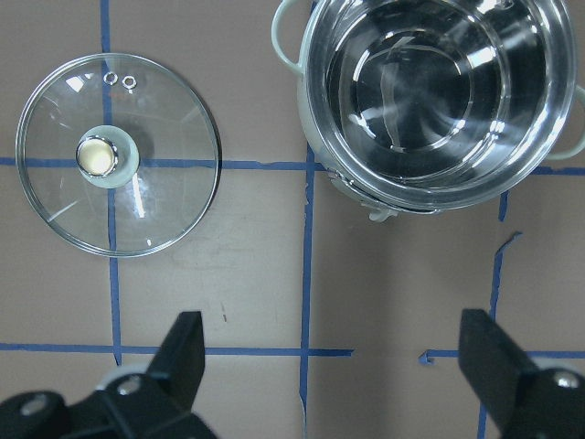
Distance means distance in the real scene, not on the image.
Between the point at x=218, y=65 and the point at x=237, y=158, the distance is 4.3 inches.
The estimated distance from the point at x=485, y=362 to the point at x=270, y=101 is 16.8 inches.
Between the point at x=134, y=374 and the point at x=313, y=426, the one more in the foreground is the point at x=134, y=374.
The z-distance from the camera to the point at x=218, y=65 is 19.4 inches.
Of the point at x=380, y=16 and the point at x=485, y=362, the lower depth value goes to the point at x=485, y=362.
